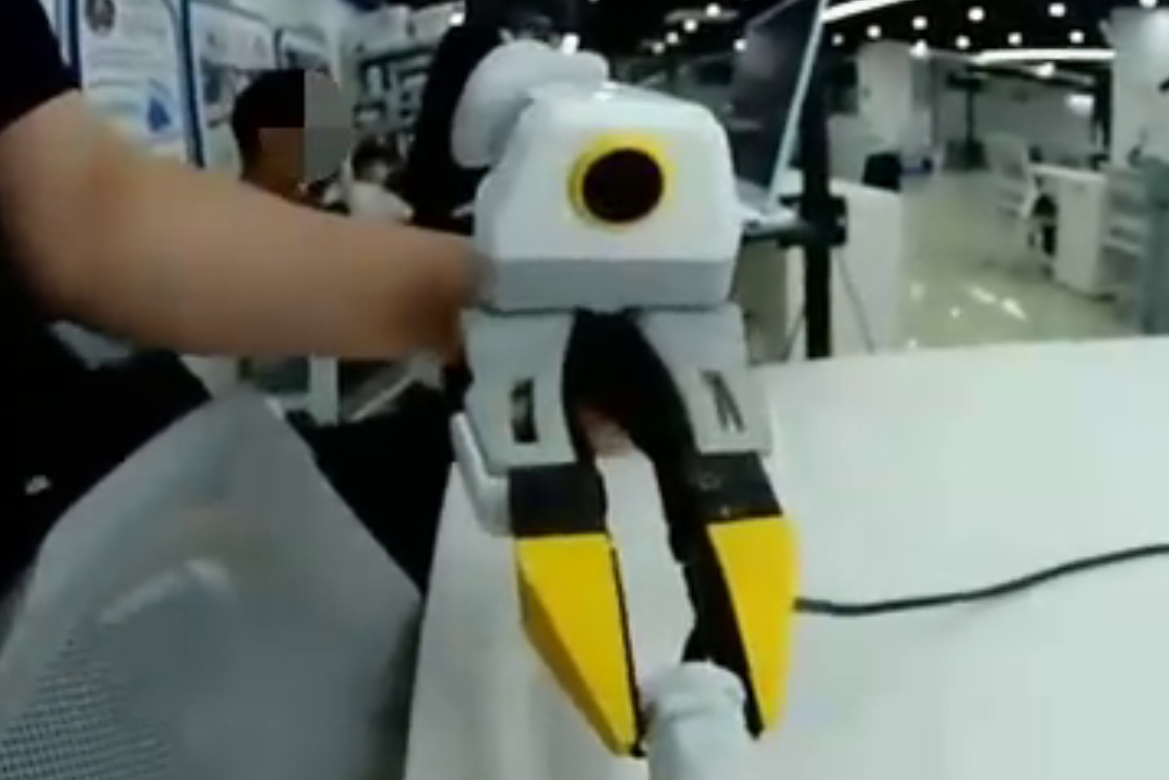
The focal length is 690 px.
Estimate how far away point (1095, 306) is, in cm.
329.3
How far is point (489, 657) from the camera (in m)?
0.35
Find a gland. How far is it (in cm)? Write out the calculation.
Location: (699, 732)
Edges: (642, 753), (744, 729)
Size in pixels = √((744 - 642)² + (753 - 729)²) = 105 px
True size ≈ 2.0 cm
Depth = focal length × true size / size in pixels = 690 × 2.0 / 105 = 13.1 cm
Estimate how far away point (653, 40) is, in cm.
443.3
